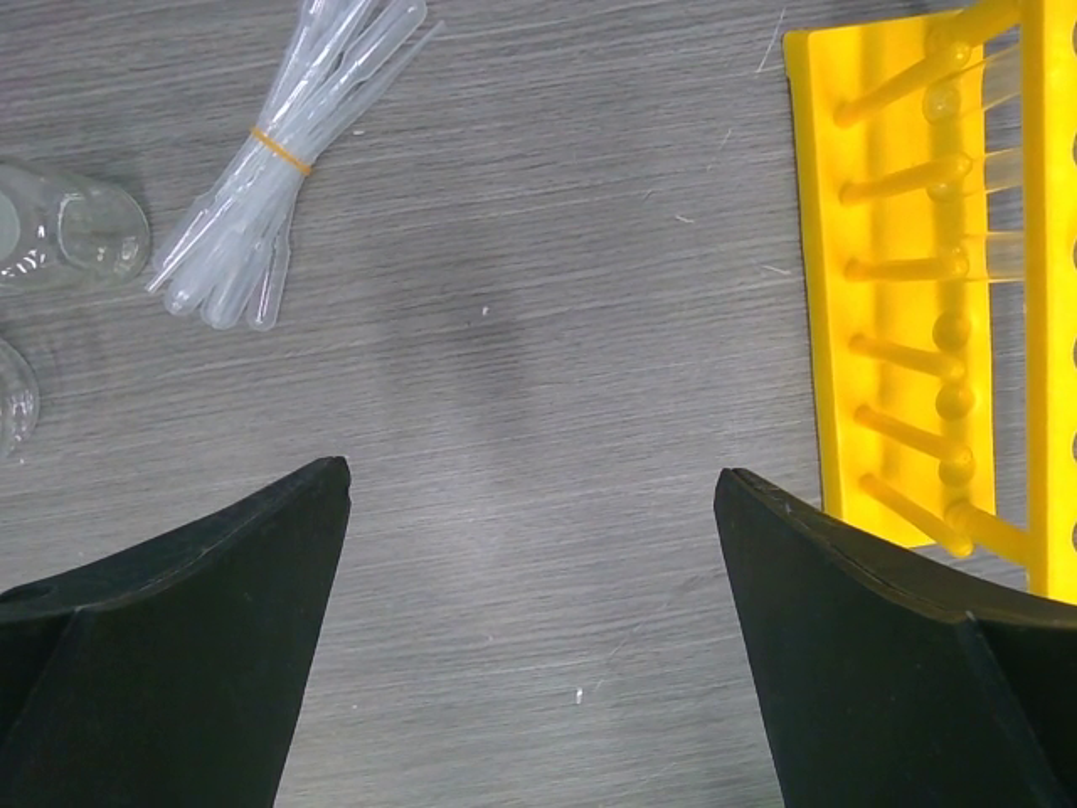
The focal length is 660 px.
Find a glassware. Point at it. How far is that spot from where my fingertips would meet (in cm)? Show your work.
Where the fingertips would meet: at (528, 483), depth ≈ 14.9 cm
Glassware: at (73, 231), depth ≈ 23.3 cm
Ahead = object depth − fingertip depth = 23.3 − 14.9 = 8.4 cm
Right of the fingertips ≈ -16.4 cm
Down from the fingertips ≈ -7.9 cm
Total distance = √(ahead² + right² + down²) = √(8.4² + (-16.4)² + (-7.9)²) = 20.0 cm
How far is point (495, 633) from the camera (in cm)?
31.9
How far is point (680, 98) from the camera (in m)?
0.279
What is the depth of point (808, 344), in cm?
30.0
